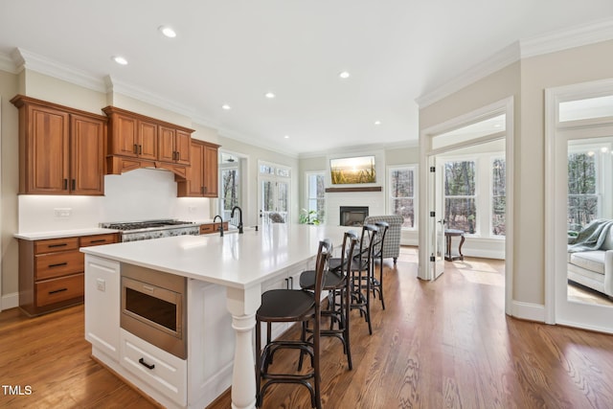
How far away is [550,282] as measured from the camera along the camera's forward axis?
246cm

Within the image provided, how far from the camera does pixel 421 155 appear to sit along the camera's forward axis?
3.94 m

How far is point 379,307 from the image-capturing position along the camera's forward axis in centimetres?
294

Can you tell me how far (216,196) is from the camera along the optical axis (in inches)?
198

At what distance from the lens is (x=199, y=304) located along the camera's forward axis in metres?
1.37

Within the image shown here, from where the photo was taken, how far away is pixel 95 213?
345cm

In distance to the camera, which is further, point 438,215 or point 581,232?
point 438,215

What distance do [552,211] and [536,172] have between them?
0.39 m

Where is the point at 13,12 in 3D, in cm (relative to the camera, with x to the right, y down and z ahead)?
(-250, -164, 218)

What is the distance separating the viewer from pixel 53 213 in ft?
10.1

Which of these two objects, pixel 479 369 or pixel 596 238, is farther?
pixel 596 238

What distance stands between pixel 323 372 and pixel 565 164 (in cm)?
290

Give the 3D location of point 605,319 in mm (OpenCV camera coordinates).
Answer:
(2725, 1046, 2318)

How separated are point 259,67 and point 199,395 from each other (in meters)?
3.17

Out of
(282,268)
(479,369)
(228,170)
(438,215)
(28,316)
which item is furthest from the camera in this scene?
(228,170)

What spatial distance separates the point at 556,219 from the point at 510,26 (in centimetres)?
185

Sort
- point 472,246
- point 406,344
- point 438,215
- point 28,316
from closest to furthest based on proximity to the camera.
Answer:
1. point 406,344
2. point 28,316
3. point 438,215
4. point 472,246

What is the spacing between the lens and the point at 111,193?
3.62 metres

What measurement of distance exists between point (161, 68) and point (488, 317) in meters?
4.65

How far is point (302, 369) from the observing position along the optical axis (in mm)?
1821

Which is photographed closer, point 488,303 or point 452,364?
point 452,364

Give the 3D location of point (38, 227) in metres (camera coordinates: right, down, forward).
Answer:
(-3.13, 0.27, 2.98)

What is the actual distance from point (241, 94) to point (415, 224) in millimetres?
5282
